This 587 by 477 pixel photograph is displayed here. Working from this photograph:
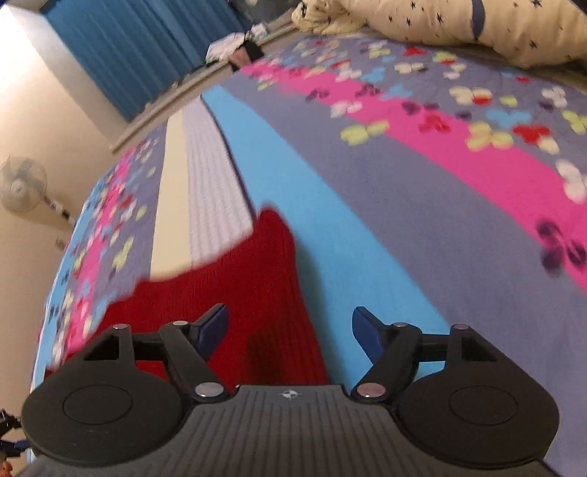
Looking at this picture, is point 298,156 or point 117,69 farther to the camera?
point 117,69

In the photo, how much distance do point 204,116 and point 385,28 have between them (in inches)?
26.10

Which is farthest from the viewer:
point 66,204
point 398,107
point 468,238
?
point 66,204

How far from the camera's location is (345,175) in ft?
1.122

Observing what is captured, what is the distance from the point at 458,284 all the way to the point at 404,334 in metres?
0.149

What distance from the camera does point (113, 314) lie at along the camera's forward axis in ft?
1.050

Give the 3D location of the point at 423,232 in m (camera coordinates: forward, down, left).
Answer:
(0.241, -0.013, -0.127)

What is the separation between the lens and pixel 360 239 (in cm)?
26.9

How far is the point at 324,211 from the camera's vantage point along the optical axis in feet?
1.038

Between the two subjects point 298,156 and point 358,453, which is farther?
point 298,156

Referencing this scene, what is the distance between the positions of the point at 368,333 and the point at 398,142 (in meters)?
0.317

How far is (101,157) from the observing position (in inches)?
61.90

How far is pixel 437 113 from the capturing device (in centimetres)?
34.6

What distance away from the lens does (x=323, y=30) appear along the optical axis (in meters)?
0.947

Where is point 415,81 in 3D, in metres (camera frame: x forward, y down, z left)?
(0.437, -0.330, -0.250)

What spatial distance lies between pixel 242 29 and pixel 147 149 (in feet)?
5.384

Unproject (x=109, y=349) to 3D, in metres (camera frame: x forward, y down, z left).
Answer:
(0.073, 0.035, 0.061)

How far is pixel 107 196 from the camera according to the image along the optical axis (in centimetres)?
87.6

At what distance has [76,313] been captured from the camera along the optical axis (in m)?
0.480

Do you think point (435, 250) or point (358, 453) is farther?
point (435, 250)

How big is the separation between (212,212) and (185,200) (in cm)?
12.1

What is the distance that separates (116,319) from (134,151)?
1.100 m

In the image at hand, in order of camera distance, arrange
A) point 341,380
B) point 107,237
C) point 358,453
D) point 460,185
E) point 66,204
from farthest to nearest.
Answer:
point 66,204 → point 107,237 → point 460,185 → point 341,380 → point 358,453
